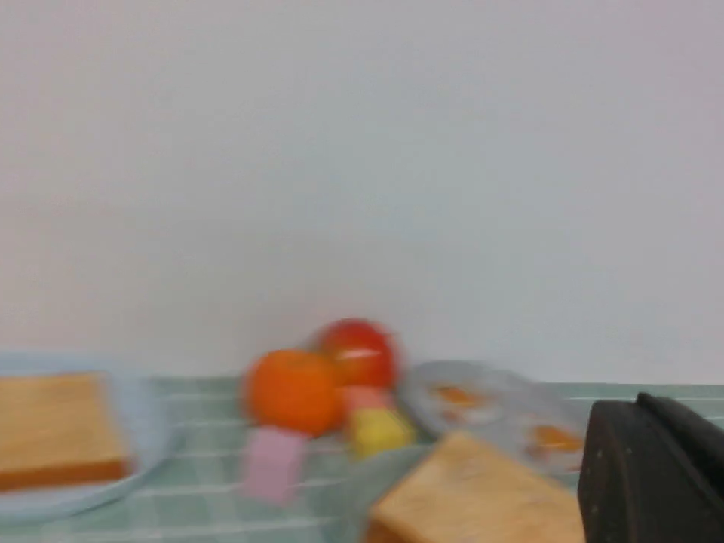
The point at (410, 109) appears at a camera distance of 0.564 m.
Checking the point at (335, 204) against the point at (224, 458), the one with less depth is the point at (224, 458).
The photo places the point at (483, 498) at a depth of 0.436 m.
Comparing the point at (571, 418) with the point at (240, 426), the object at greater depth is the point at (571, 418).
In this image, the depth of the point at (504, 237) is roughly 0.647 m.
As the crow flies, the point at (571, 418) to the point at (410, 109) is 0.341 m.
